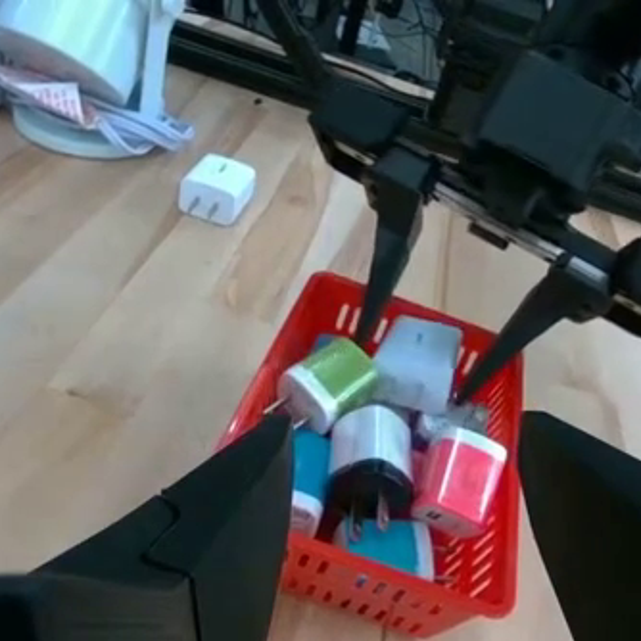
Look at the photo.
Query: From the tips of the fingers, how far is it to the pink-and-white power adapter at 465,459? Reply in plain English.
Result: Straight-line range from the fingertips to the pink-and-white power adapter at 465,459: 14.4 cm.
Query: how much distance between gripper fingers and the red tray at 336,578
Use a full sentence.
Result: The gap between the jaw tips and the red tray at 336,578 is about 12.9 cm.
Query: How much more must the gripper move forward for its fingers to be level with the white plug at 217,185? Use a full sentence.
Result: The gripper's remaining advance to be level with the white plug at 217,185 is 33.2 cm.
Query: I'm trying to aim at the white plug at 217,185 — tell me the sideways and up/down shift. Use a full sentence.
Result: The in-plane displacement between the gripper axis and the white plug at 217,185 amounts to 10.8 cm left and 0.5 cm up.
